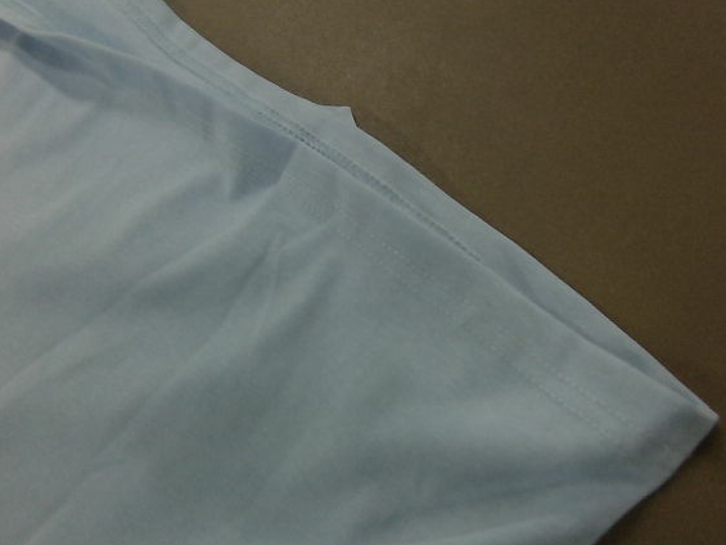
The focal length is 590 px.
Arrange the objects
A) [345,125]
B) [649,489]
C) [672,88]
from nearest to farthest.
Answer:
[649,489] → [672,88] → [345,125]

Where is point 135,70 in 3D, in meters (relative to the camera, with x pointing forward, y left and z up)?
(0.263, 0.101, 0.090)

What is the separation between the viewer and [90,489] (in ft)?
0.710

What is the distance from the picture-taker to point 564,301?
0.190 meters

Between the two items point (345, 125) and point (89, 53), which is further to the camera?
point (89, 53)

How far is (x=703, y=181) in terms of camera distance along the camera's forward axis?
188mm

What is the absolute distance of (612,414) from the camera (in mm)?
177

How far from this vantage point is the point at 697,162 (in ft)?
0.625

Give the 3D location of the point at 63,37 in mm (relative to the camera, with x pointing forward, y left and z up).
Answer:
(282, 143, 112)

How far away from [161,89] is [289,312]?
0.389ft

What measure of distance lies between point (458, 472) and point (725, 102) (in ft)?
0.485

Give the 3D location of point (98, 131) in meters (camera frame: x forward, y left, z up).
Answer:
(0.263, 0.118, 0.063)

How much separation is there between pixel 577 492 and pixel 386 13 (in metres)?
0.190

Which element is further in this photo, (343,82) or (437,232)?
(343,82)

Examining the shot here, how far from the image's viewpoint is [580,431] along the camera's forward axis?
0.583ft

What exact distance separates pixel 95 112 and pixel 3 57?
7.5cm

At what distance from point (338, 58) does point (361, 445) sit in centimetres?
15.1

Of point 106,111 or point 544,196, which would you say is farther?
point 106,111

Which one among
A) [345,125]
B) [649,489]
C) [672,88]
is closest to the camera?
[649,489]

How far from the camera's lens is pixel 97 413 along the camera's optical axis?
0.736 ft

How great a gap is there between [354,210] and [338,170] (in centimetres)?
1.7

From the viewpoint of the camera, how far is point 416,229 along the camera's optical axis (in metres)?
0.208

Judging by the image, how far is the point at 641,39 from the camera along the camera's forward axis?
207mm
